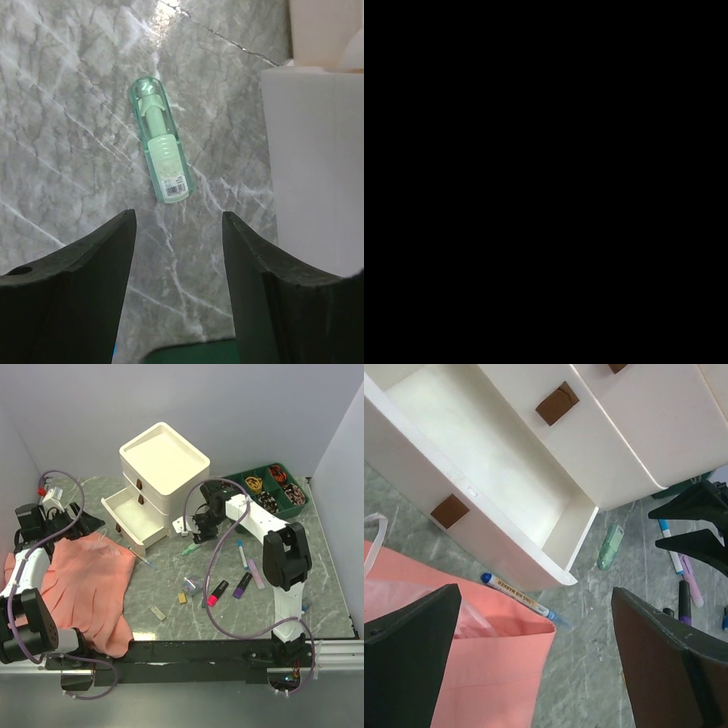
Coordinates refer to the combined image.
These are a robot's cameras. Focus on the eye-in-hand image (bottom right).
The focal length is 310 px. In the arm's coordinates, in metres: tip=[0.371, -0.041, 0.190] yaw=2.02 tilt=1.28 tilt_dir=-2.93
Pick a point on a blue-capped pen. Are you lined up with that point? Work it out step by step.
Blue-capped pen: at (520, 599)
Where the gripper would land, going straight down: (417, 620)
Offset right in the image: about 0.105 m
Offset up in the image: about 0.031 m
Image right, in the arm's axes = (cos(yaw), sin(yaw)) = (cos(2.02), sin(2.02)) = (-0.434, 0.901)
Image up, in the arm's axes = (-sin(yaw), cos(yaw)) = (-0.901, -0.434)
Move = offset right * image right + offset up * image up = 0.105 * (-0.434, 0.901) + 0.031 * (-0.901, -0.434) = (-0.074, 0.081) m
New position = tip + move = (0.371, -0.041) + (-0.074, 0.081) = (0.297, 0.040) m
Length of the move = sqrt((-0.074)^2 + 0.081^2) = 0.110 m
Lined up (within 0.02 m)? 0.110 >= 0.02, so no
